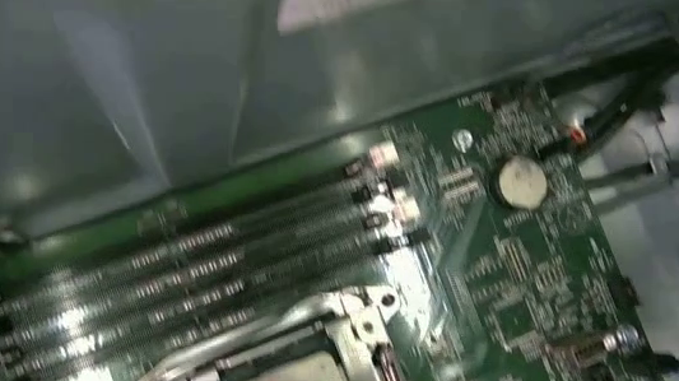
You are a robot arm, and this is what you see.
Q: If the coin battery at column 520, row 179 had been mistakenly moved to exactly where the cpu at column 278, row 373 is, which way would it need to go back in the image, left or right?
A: Right
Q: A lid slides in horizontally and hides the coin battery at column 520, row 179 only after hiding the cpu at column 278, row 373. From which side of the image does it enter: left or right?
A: Left
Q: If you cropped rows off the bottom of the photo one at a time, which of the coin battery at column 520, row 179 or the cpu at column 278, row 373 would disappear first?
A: The cpu
